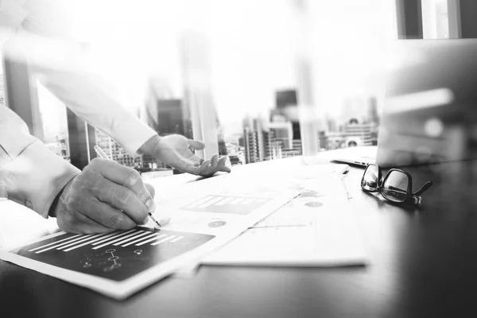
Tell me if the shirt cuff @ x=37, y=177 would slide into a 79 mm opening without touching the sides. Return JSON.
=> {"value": false}
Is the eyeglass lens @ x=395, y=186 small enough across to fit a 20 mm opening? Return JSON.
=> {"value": false}
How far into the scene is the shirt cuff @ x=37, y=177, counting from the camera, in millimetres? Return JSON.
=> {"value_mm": 639}
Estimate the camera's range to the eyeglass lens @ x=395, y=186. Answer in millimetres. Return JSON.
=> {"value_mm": 670}
